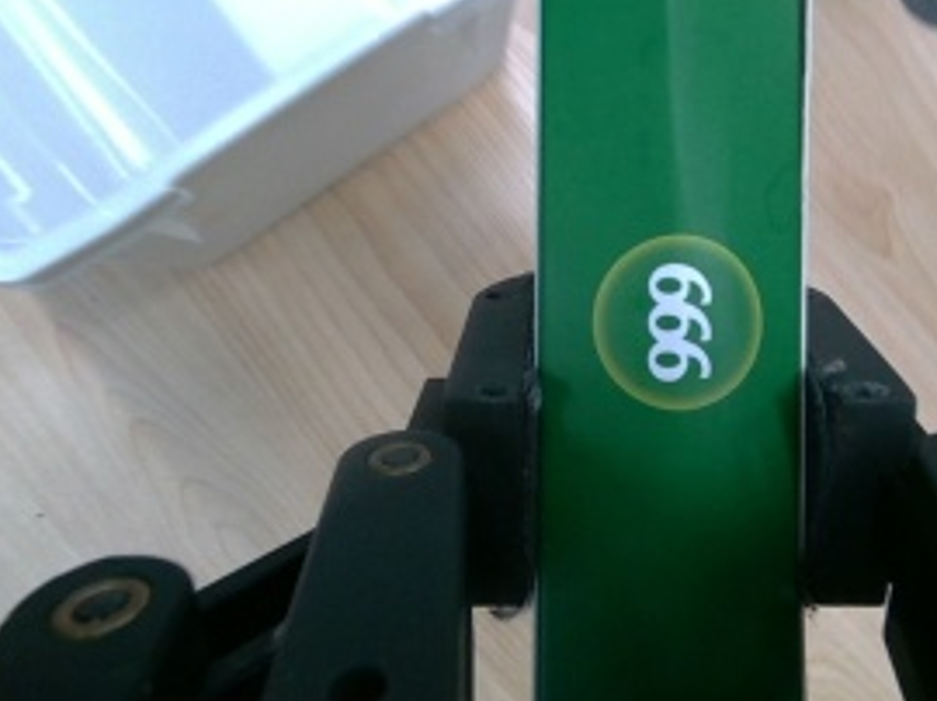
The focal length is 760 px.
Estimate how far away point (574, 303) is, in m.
0.084
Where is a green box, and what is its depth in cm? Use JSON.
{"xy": [671, 341], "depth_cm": 8.3}
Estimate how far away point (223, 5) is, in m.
0.293
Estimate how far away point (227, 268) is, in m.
0.292
